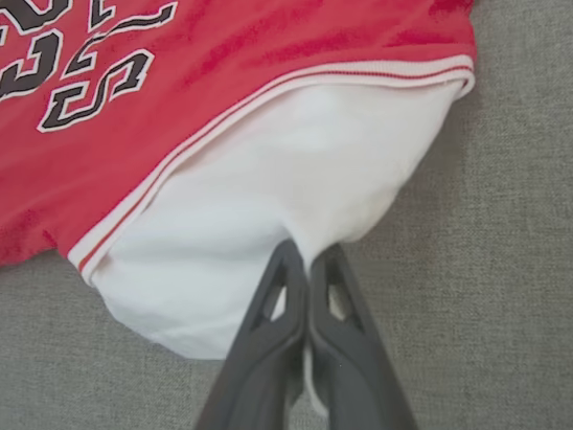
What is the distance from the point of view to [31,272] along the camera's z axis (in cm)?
24.3

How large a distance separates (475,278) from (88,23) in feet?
0.769

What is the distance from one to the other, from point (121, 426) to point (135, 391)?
0.049ft

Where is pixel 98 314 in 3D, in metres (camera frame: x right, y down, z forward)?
(-0.077, 0.041, 0.219)

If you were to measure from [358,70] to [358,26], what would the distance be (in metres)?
0.038

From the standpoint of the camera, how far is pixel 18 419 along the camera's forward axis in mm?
232

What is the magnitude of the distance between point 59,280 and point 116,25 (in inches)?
4.99

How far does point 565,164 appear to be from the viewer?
14.9 cm

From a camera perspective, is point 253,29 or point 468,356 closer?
point 468,356

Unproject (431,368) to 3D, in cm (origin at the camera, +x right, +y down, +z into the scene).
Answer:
(4.3, 4.6, 15.4)

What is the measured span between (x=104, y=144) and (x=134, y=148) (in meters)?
0.020

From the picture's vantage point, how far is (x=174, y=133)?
0.699 feet

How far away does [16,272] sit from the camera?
0.811ft

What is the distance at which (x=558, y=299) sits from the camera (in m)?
0.142

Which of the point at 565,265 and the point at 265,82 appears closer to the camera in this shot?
the point at 565,265

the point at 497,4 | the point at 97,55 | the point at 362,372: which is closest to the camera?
the point at 362,372

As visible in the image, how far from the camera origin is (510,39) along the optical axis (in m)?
0.167

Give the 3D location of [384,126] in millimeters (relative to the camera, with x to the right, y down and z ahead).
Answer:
(28, -25, 145)

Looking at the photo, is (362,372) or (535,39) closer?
(362,372)

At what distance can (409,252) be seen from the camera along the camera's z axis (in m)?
0.163

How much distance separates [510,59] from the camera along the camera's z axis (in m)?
0.165

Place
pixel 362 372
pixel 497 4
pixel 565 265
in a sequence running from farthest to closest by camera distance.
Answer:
pixel 497 4 → pixel 565 265 → pixel 362 372

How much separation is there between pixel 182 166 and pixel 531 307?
11.5cm
